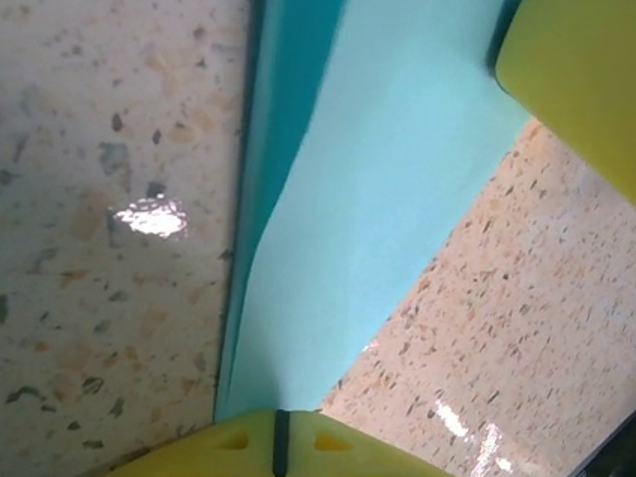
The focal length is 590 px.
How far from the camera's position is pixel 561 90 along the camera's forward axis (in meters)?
0.086

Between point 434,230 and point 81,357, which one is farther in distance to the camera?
point 434,230

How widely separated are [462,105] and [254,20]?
0.144ft

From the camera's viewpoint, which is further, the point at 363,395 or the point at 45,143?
the point at 363,395

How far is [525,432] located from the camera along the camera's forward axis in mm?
202

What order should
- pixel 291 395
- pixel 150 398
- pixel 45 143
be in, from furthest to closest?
pixel 291 395 → pixel 150 398 → pixel 45 143

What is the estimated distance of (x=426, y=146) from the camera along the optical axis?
92mm

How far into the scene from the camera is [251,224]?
7.2 cm

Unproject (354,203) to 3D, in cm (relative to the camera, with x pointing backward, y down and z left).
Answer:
(-8.5, -0.5, -0.5)

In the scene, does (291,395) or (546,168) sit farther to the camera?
(546,168)

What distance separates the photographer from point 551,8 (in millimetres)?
86

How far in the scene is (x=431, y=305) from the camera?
117 millimetres

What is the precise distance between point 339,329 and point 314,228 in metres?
0.022

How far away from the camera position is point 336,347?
0.097 metres

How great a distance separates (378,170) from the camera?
0.086m

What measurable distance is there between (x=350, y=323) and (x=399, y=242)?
0.051ft

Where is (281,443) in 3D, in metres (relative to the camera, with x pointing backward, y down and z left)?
(-0.077, 0.027, 0.005)

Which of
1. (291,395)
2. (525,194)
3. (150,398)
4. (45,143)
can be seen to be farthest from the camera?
(525,194)

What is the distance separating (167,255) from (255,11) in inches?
1.13

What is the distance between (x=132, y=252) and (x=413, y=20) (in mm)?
48

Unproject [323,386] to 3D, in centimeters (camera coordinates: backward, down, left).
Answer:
(-9.9, 2.5, -0.1)

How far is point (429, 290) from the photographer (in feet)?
0.372
